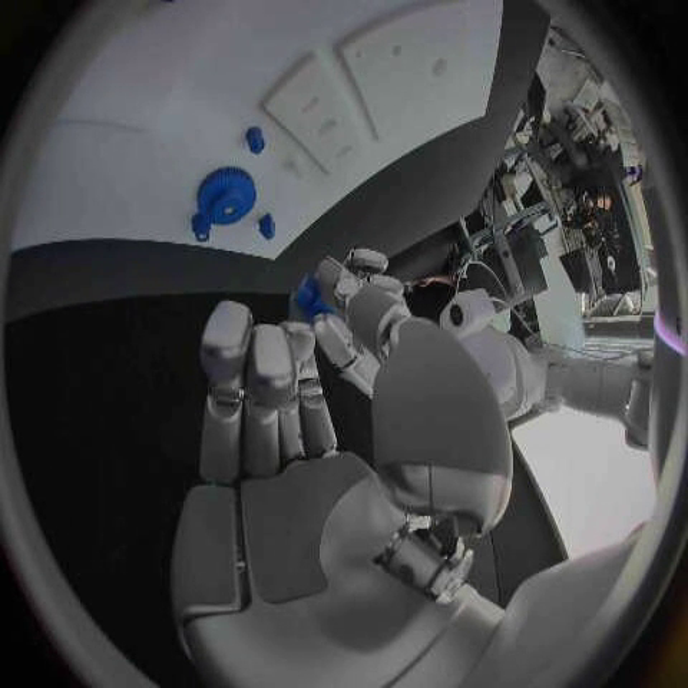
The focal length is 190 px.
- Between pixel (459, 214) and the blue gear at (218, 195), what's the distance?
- 0.601 m
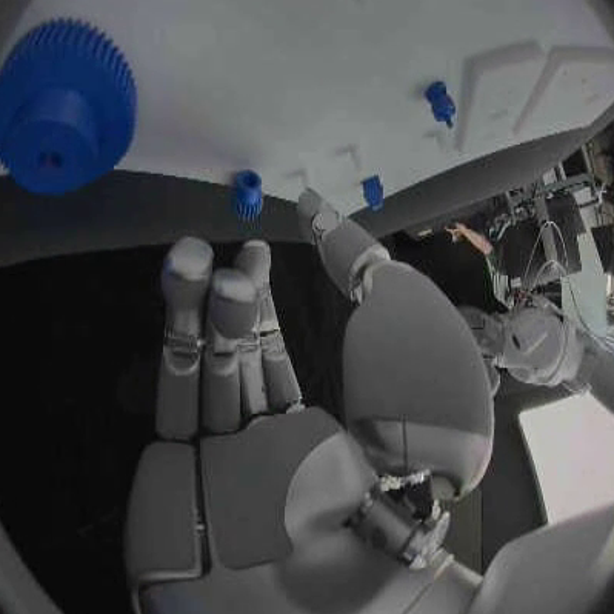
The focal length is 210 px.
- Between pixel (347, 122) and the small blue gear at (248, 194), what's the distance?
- 0.071 m
